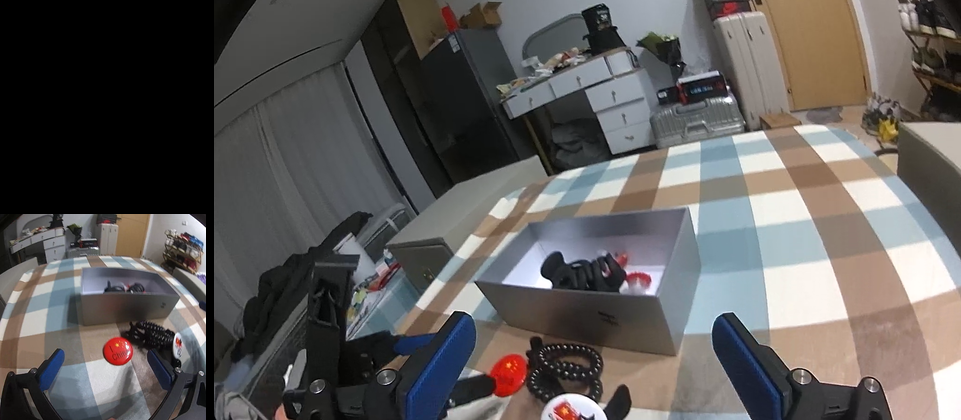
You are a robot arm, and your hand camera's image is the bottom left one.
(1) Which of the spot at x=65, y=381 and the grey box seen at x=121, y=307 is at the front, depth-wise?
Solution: spot at x=65, y=381
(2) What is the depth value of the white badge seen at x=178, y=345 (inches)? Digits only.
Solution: 4.5
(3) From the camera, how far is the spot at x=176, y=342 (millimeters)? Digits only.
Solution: 114
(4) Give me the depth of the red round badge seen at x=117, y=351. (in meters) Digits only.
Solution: 0.130
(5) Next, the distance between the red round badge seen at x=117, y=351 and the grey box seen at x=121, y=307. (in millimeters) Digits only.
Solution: 64
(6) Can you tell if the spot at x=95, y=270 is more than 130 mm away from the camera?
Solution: yes
